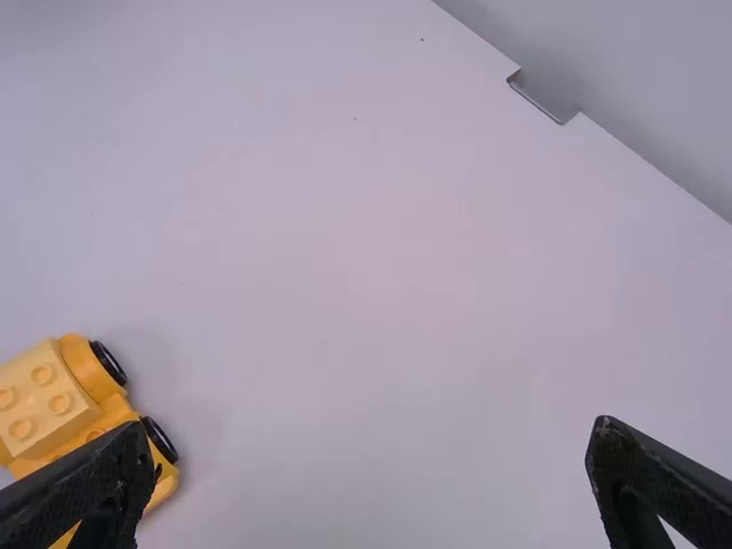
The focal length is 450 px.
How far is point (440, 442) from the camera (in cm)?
24.5
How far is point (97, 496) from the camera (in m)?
0.08
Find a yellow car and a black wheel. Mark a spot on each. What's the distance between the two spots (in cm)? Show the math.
Yellow car: pixel (62, 389), depth: about 19.2 cm
Black wheel: pixel (105, 357), depth: about 21.4 cm
Offset in the image plane: about 1.2 cm
Depth offset = 21.4 - 19.2 = 2.2 cm
Straight-line distance = sqrt(offset in the image plane^2 + depth offset^2) = sqrt(1.2^2 + 2.2^2) = 2.5 cm
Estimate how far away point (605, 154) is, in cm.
36.6
